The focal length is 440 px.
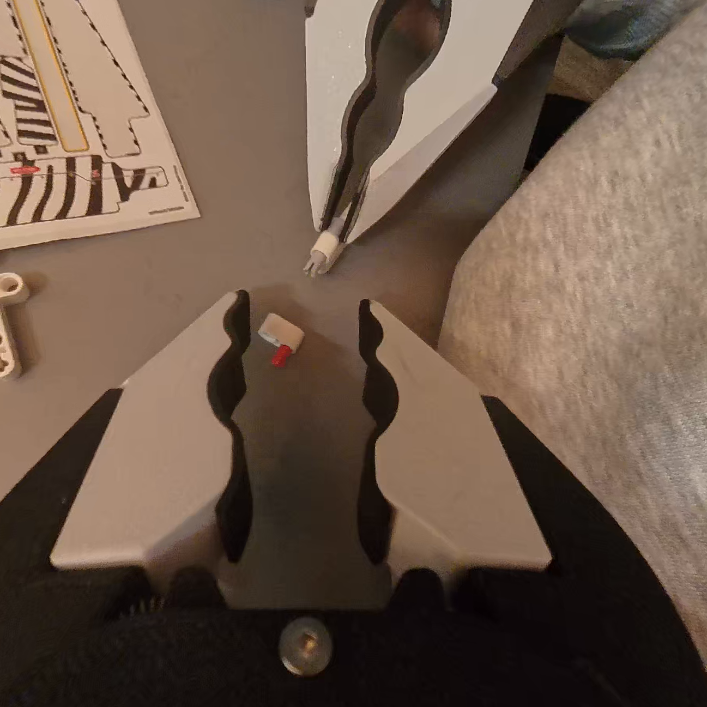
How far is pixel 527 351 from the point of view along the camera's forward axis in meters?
0.142

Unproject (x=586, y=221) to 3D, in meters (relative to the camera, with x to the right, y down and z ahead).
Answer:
(0.069, -0.040, 0.139)

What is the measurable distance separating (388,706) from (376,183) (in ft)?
0.441

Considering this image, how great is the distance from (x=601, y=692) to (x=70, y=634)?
0.061m

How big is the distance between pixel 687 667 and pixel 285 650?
0.157 feet

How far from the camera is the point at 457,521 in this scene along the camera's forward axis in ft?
0.231

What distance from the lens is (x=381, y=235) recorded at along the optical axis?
0.191m

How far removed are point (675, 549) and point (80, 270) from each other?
0.612ft

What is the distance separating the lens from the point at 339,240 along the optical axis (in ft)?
0.520

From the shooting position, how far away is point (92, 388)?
0.134 m

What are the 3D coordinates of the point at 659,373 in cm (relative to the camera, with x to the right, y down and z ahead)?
(7.9, 0.5, 12.3)

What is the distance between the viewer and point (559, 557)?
0.067 m

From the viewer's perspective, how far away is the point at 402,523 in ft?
0.232

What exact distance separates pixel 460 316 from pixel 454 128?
0.061m

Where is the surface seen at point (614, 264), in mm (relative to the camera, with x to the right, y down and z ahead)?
(74, -26, 134)

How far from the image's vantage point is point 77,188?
14.4 cm

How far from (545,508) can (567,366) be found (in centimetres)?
7.3

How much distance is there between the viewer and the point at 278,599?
141 mm
